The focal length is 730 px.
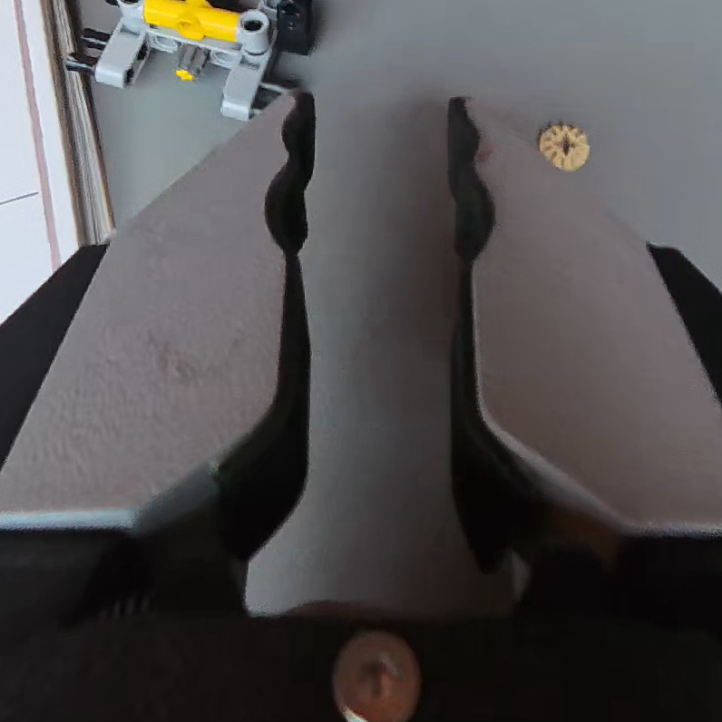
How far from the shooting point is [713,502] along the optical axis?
70 millimetres

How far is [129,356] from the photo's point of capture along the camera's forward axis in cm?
8.2

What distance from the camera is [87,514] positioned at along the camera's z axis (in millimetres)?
70

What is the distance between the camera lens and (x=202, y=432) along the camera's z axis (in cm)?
7.5

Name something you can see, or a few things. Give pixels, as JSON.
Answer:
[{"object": "tan gear", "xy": [562, 145]}]

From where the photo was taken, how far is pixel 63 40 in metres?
0.186

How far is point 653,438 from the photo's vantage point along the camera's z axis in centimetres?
7.4

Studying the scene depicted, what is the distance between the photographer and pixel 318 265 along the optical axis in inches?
7.11

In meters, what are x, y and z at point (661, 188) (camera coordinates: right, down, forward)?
(0.077, -0.045, 0.180)

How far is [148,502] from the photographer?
0.071m
